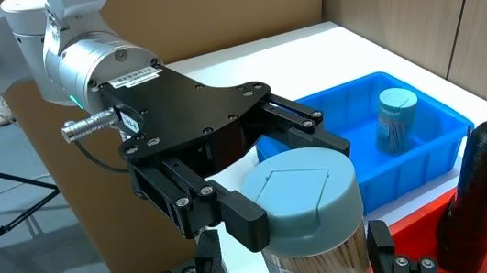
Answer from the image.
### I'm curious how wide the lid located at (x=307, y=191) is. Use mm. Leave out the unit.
37

